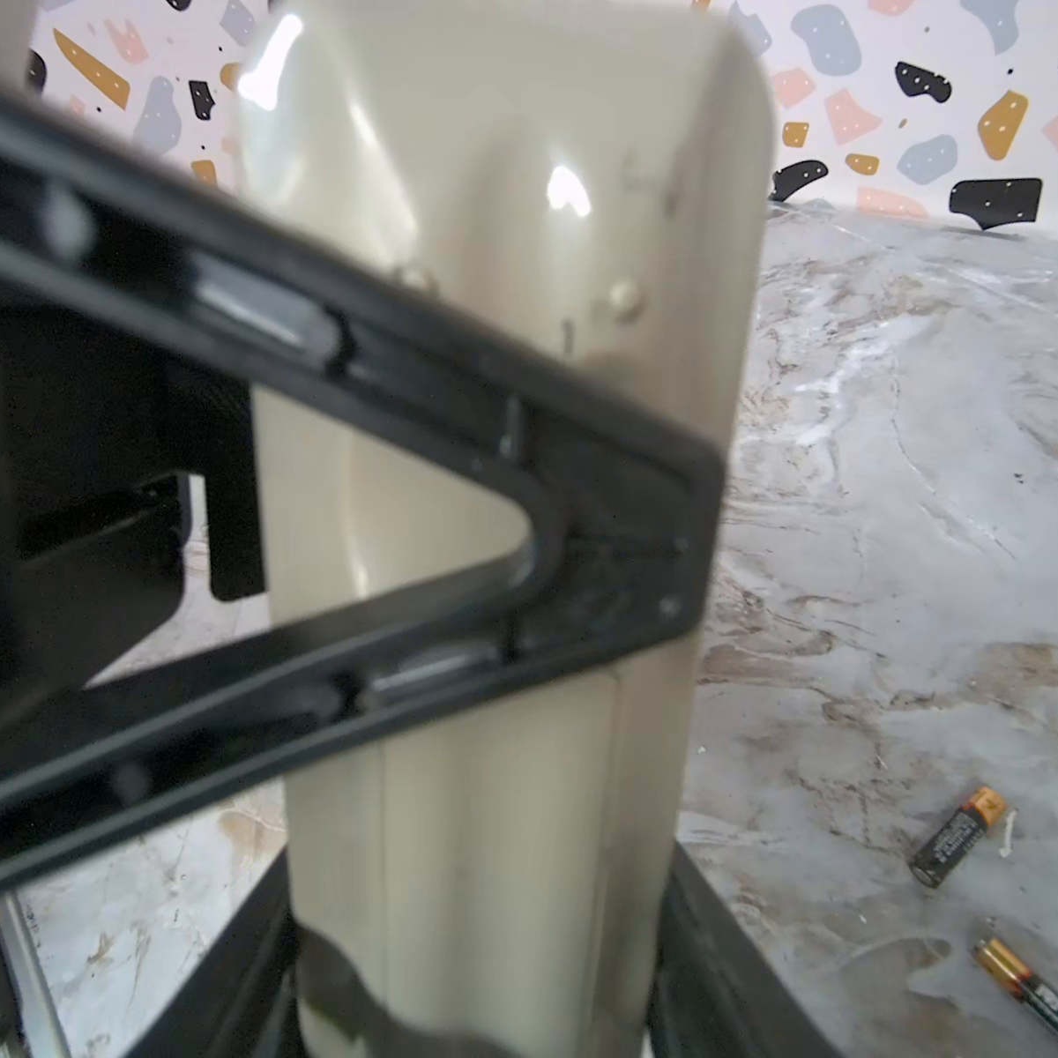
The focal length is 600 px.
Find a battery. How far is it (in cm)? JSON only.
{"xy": [972, 821], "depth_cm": 22.4}
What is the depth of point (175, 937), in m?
0.272
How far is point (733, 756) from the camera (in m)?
0.264
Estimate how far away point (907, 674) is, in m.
0.268
